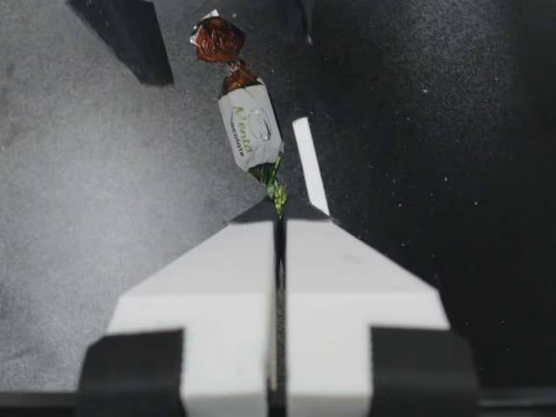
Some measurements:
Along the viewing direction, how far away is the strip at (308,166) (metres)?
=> Roughly 0.331 metres
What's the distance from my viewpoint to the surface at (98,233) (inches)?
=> Roughly 13.9 inches
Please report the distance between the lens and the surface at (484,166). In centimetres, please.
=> Roughly 31.3 centimetres
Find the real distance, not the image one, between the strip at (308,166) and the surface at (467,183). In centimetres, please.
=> Roughly 9.2 centimetres
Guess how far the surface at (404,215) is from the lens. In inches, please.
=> Roughly 12.6 inches
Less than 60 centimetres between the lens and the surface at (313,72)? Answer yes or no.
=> Yes
